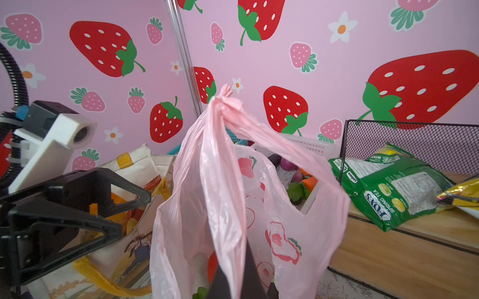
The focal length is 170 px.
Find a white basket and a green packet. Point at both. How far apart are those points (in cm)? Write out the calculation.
White basket: pixel (326, 150), depth ≈ 55.6 cm
Green packet: pixel (391, 184), depth ≈ 24.8 cm
Gap in the image plane ≈ 8.0 cm
Depth gap = 55.6 - 24.8 = 30.8 cm
Straight-line distance = sqrt(gap in the image plane^2 + depth gap^2) = sqrt(8.0^2 + 30.8^2) = 31.8 cm
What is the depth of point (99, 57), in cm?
58.6
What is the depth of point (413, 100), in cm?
40.0
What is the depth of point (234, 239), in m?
0.082
